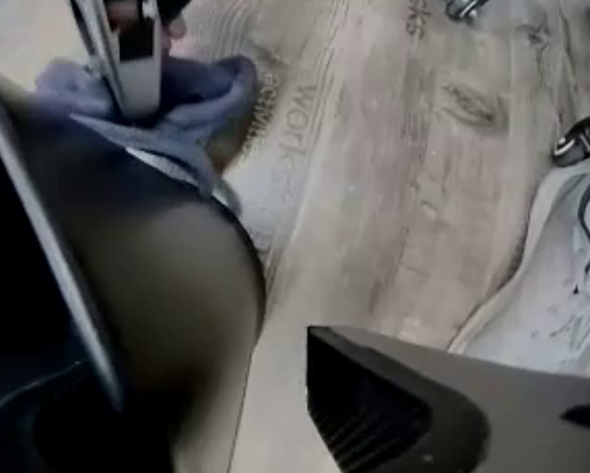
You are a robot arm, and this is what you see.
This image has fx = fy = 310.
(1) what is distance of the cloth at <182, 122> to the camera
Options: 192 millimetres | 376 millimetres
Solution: 192 millimetres
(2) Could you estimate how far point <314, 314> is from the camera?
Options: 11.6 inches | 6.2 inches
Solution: 11.6 inches
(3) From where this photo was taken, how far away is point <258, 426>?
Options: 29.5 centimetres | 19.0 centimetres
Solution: 29.5 centimetres
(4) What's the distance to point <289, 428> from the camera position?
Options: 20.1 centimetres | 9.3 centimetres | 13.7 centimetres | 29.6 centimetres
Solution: 29.6 centimetres
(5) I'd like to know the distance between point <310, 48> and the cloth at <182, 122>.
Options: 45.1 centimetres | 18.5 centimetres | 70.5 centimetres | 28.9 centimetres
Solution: 18.5 centimetres
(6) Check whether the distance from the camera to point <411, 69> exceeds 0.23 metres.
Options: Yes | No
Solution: Yes
